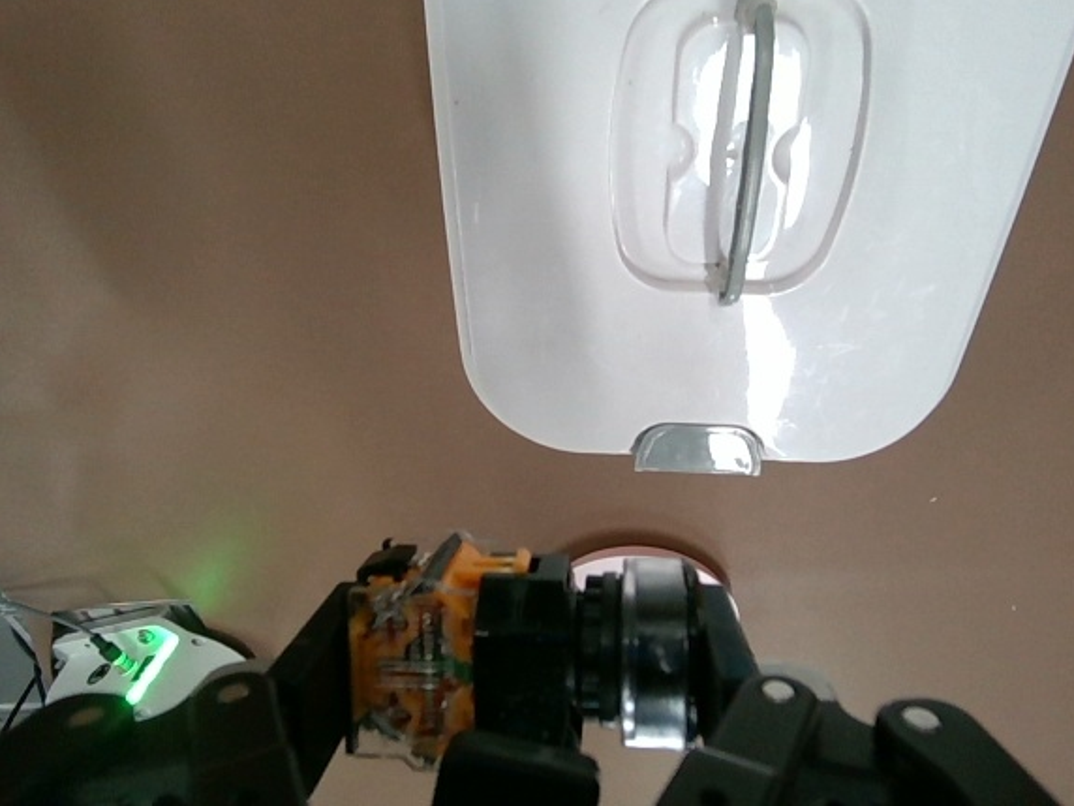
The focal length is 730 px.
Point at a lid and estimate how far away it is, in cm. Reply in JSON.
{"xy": [742, 130], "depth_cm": 28.3}
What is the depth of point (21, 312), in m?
0.536
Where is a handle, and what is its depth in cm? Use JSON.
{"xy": [759, 6], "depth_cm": 25.3}
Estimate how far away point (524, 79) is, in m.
0.276
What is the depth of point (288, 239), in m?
0.490
